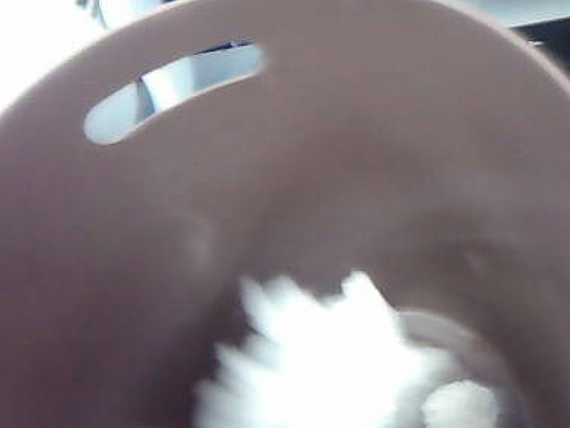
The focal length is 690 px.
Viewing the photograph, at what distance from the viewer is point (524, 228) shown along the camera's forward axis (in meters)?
0.266

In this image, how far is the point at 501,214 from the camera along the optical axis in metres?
0.277

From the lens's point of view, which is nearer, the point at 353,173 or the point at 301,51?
the point at 301,51

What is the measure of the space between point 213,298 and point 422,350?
5.06 inches

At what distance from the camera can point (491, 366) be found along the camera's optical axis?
1.250 ft

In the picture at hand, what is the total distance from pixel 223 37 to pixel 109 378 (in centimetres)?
14.9

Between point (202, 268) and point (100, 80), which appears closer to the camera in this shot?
point (100, 80)

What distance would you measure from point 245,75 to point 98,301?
0.345ft

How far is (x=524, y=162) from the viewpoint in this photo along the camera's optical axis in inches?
9.10

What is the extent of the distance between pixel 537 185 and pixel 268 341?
0.194 meters

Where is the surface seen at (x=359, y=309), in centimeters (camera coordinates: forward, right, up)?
(39.4, 4.2, -5.4)

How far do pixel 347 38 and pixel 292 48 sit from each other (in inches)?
0.83

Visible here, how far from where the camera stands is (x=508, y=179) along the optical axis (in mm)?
252

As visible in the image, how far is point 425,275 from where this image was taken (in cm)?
37.8

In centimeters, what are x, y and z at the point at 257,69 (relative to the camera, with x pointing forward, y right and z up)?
(26.1, -1.0, 5.4)

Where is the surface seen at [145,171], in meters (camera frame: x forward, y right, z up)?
(0.278, -0.053, 0.017)

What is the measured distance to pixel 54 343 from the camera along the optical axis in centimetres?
26.9

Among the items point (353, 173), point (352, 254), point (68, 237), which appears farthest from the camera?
point (352, 254)

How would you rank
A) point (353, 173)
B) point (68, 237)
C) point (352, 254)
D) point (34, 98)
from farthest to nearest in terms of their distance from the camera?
1. point (352, 254)
2. point (353, 173)
3. point (68, 237)
4. point (34, 98)

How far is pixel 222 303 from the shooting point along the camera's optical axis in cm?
35.3

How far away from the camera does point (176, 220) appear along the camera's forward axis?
0.303 metres

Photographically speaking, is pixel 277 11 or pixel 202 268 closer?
pixel 277 11

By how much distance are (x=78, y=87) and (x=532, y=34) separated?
34.0 cm
